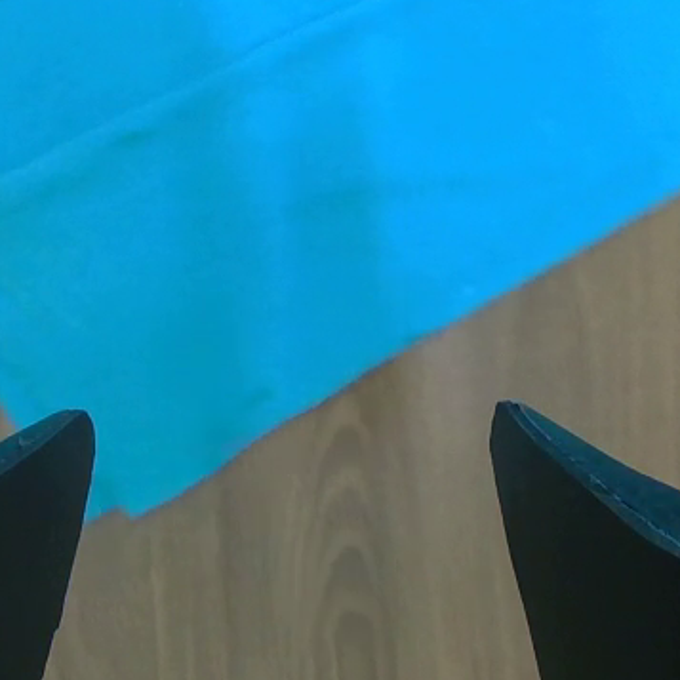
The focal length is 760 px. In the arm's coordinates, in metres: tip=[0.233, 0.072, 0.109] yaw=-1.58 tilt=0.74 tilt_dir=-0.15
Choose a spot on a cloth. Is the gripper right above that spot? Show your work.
Cloth: pixel (288, 113)
Going straight down, the gripper lands at: (264, 349)
Offset right in the image ≈ 0.008 m
Offset up in the image ≈ 0.072 m
Image right, in the arm's axes = (cos(yaw), sin(yaw)) = (cos(-1.58), sin(-1.58)) = (-0.009, -1.000)
Image up, in the arm's axes = (-sin(yaw), cos(yaw)) = (1.000, -0.009)
Move = offset right · image right + offset up · image up = 0.008 · (-0.009, -1.000) + 0.072 · (1.000, -0.009) = (0.072, -0.009) m
New position = tip + move = (0.233, 0.072) + (0.072, -0.009) = (0.305, 0.063) m
Distance to move = √(0.072² + (-0.009)²) = 0.073 m
Lined up (within 0.02 m)? 0.073 ≥ 0.02, so no
